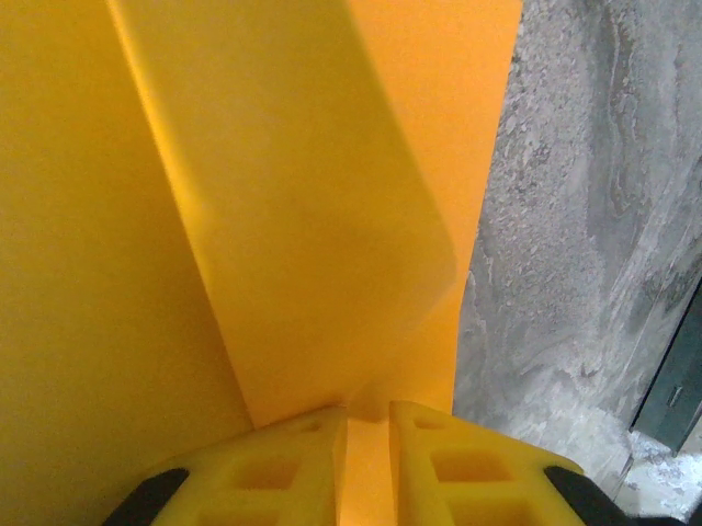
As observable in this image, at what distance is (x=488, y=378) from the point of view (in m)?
0.141

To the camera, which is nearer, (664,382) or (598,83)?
(598,83)

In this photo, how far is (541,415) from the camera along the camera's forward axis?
7.89 inches

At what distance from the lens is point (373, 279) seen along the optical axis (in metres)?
0.082

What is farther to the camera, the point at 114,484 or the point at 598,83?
the point at 598,83

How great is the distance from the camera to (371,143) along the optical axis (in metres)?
0.070

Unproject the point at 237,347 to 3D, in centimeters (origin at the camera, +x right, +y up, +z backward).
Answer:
(-1.9, -1.3, -6.8)

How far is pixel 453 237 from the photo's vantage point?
0.094 metres

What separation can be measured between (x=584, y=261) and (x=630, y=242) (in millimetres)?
52

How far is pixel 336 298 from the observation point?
3.05 inches

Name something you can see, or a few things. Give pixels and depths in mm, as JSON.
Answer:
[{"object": "paper", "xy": [274, 197], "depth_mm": 62}]

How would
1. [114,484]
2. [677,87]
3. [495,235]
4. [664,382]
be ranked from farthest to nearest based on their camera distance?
[664,382]
[677,87]
[495,235]
[114,484]

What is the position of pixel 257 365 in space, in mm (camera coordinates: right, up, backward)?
(-17, -17, -72)

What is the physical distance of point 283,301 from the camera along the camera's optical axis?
7.0 cm

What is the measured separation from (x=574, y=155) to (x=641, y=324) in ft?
0.721

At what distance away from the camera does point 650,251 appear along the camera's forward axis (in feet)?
0.758

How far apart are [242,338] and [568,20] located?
0.099 m

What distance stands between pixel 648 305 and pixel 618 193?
6.26 inches
